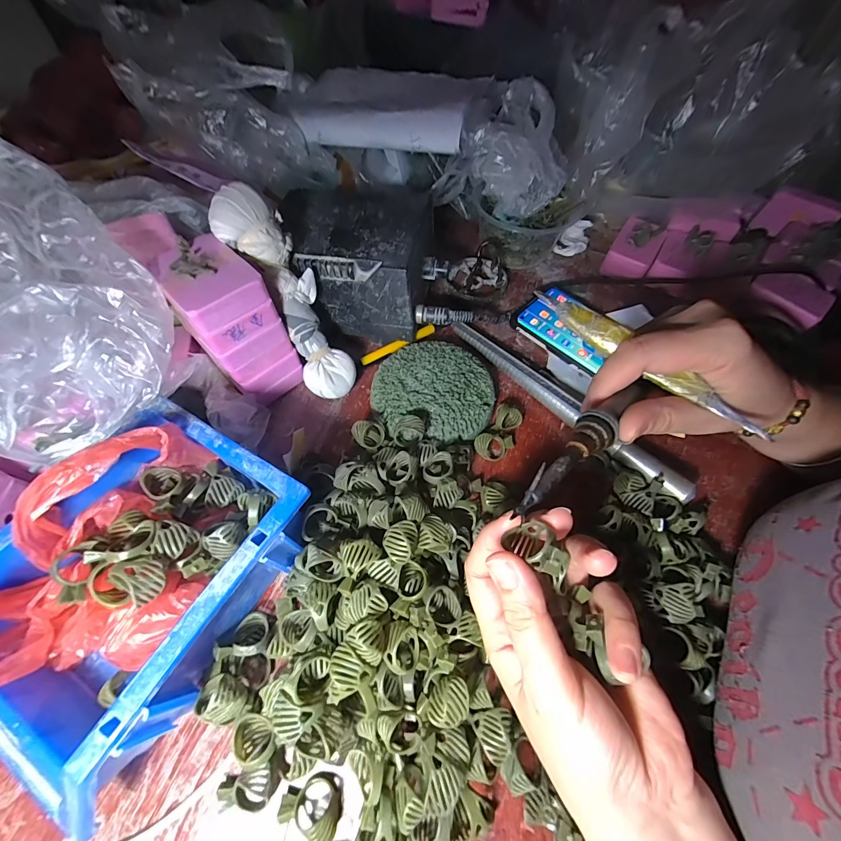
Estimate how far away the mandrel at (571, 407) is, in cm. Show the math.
Edges: (453, 324), (692, 500)
Real size ≈ 26.2 cm
Size in the image = √((692 − 453)² + (500 − 324)²) = 297 px
Focal length ≈ 360 px
Depth = focal length × real size ÷ size in the image = 360 × 26.2 ÷ 297 = 31.8 cm
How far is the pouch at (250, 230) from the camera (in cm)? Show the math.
Edges: (210, 200), (291, 248)
Real size ≈ 6.9 cm
Size in the image = √((291 − 210)² + (248 − 200)²) = 94 px
Depth = focal length × real size ÷ size in the image = 360 × 6.9 ÷ 94 = 26.4 cm
